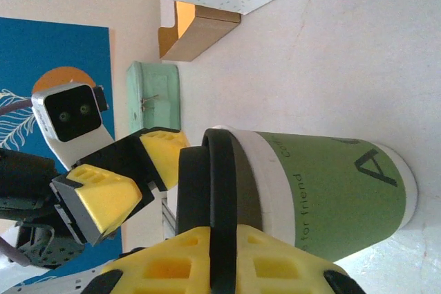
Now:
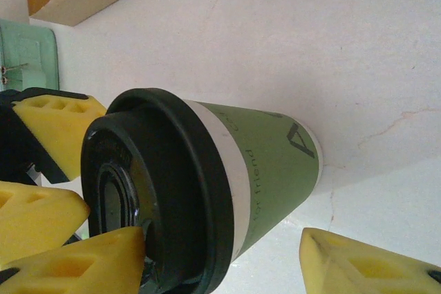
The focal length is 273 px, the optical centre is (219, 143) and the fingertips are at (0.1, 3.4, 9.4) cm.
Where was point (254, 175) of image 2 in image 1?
[301, 197]
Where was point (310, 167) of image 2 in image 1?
[387, 196]
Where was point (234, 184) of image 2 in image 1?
[275, 203]
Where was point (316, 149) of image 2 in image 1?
[401, 177]
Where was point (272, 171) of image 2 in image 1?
[327, 198]
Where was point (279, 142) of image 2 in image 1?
[341, 168]
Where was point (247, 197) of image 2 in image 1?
[290, 216]
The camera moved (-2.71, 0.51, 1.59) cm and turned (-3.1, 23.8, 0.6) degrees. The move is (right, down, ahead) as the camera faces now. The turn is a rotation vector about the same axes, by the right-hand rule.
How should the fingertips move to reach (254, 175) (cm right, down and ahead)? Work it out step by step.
Match in image 1: (301, 197)
Lens distortion: small
Without the rotation = (301, 197) rotated by (3.1, -23.8, -0.6) degrees = (185, 180)
Disparity in x = 185 − 254 = -69 px
Pixels from centre = 185 − 219 = -34 px
Depth = (focal length × move right − pixels from centre × move ahead) / disparity = (273 × (-2.71) − (-34) × 1.59) / (-69) = (-739.83 − (-54.06)) / (-69) = -685.77 / (-69) = 9.9 cm
Right of the camera = (x − centre x) × depth / focal length = (254 − 219) × 9.9 / 273 = 1.3 cm
Down from the camera = (y − centre y) × depth / focal length = (175 − 143) × 9.9 / 273 = 1.2 cm
Offset = (right, down, depth) − fingertips = (1.3, 1.2, 9.9) − (0.1, 3.4, 9.4) = (1.2, -2.2, 0.5) cm
Is that point where the fingertips would close? maybe
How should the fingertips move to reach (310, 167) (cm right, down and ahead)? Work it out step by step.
Match in image 1: (387, 196)
Lens distortion: small
Without the rotation = (387, 196) rotated by (3.1, -23.8, -0.6) degrees = (256, 173)
Disparity in x = 256 − 310 = -54 px
Pixels from centre = 256 − 219 = 37 px
Depth = (focal length × move right − pixels from centre × move ahead) / disparity = (273 × (-2.71) − 37 × 1.59) / (-54) = (-739.83 − 58.83) / (-54) = -798.66 / (-54) = 14.8 cm
Right of the camera = (x − centre x) × depth / focal length = (310 − 219) × 14.8 / 273 = 4.9 cm
Down from the camera = (y − centre y) × depth / focal length = (167 − 143) × 14.8 / 273 = 1.3 cm
Offset = (right, down, depth) − fingertips = (4.9, 1.3, 14.8) − (0.1, 3.4, 9.4) = (4.8, -2.1, 5.4) cm
Is that point where the fingertips would close? no
